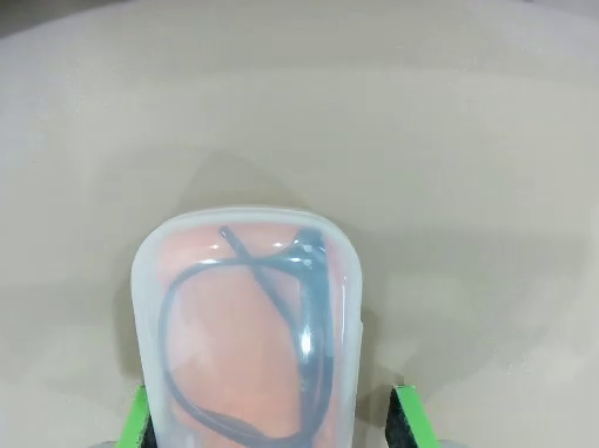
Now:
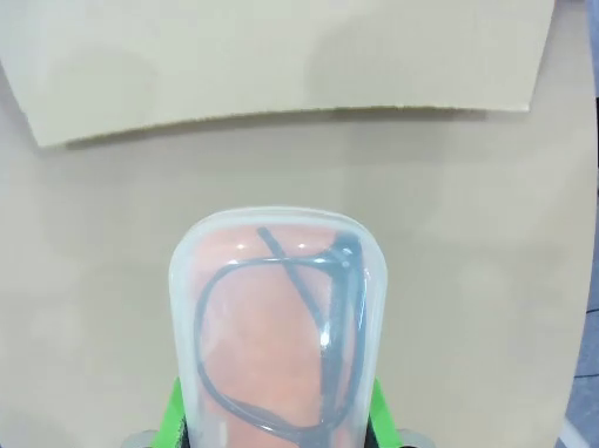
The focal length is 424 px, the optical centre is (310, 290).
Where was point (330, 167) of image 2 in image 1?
[191, 86]
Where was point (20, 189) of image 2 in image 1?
out of view
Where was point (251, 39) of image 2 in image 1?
out of view
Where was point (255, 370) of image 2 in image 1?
moved
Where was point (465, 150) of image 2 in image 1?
[501, 55]
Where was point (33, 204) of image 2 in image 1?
out of view
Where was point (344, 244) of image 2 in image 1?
moved
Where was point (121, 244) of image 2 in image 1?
out of view
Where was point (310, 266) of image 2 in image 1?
moved
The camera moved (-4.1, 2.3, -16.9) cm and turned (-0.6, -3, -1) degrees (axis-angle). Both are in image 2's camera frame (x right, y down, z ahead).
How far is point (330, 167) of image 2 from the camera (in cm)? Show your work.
Match in image 1: (191, 86)
Lens distortion: too large to triangulate
Depth by eye: about 28.0 cm
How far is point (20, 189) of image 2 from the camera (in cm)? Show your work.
Match in image 1: out of view, so can't triangulate
Depth by eye: about 27.4 cm
